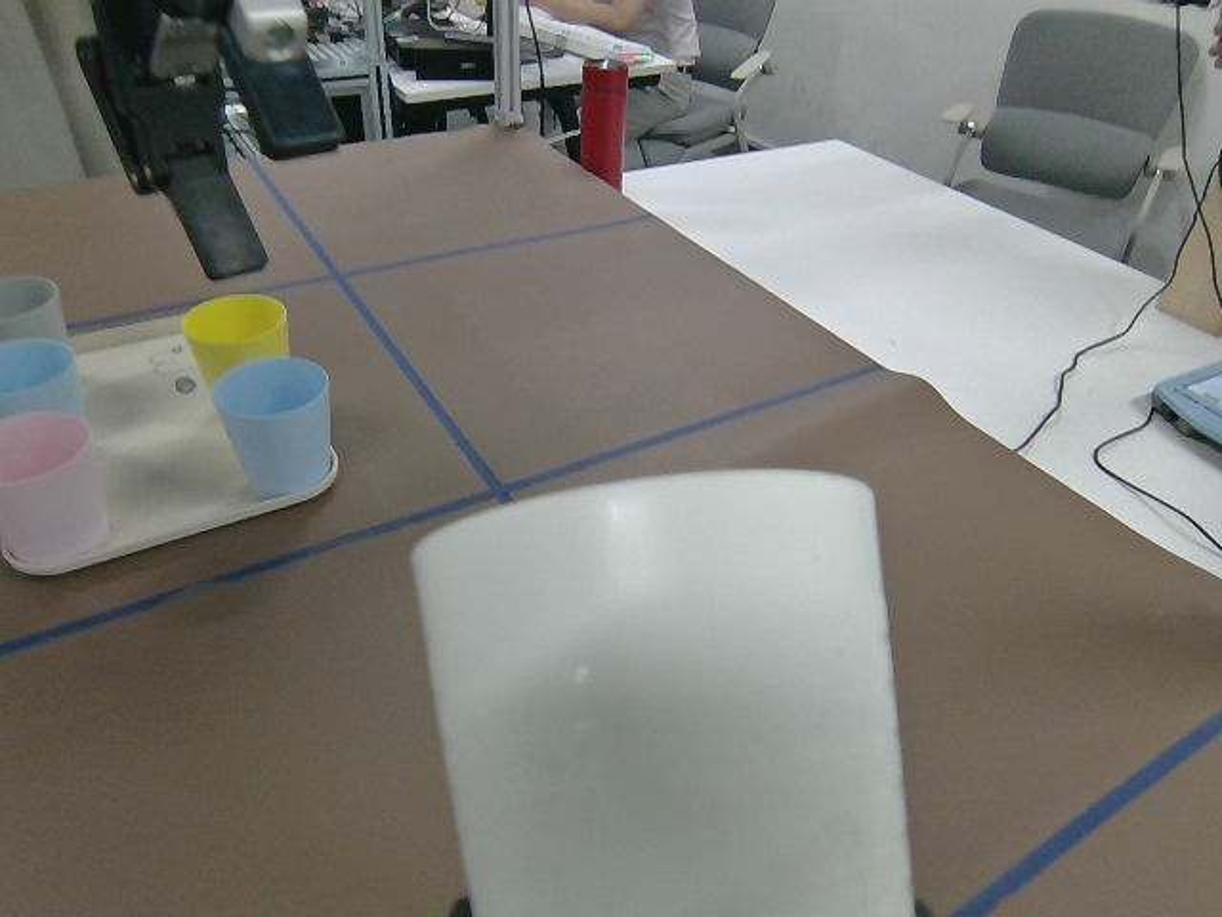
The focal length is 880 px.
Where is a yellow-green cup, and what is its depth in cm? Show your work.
Location: (235, 329)
Endpoints: (192, 350), (286, 312)
Size in pixels = sqrt((286 - 192)^2 + (350 - 312)^2) = 101 px
Real size ≈ 6.2 cm
Depth = focal length * real size / size in pixels = 880 * 6.2 / 101 = 54.0 cm
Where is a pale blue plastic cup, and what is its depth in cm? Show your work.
Location: (273, 402)
Endpoints: (266, 359), (288, 493)
Size in pixels = sqrt((288 - 266)^2 + (493 - 359)^2) = 136 px
Real size ≈ 8.3 cm
Depth = focal length * real size / size in pixels = 880 * 8.3 / 136 = 53.7 cm
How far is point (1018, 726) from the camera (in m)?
0.475
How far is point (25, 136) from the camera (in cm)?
84.7
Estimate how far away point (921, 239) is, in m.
1.024
